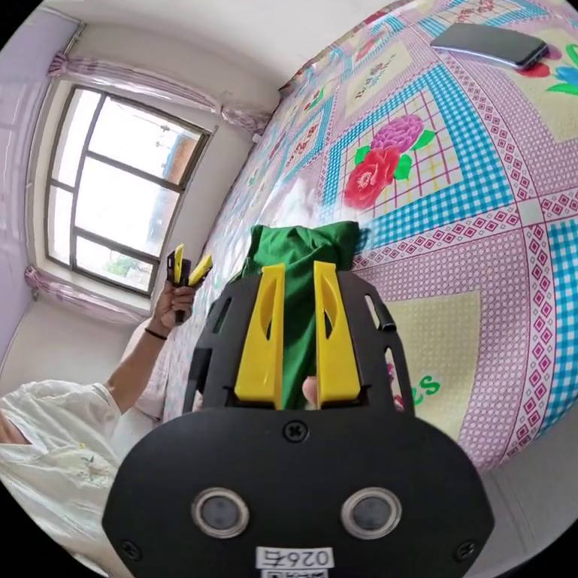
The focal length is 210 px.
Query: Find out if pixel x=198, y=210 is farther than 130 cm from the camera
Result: Yes.
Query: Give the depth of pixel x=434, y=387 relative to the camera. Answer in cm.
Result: About 16.4 cm.
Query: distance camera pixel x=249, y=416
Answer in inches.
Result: About 2.0 in.
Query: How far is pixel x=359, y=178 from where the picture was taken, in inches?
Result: About 12.6 in.
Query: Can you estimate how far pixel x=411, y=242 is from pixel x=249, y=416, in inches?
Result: About 9.4 in.
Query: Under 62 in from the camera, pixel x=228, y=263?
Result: Yes.
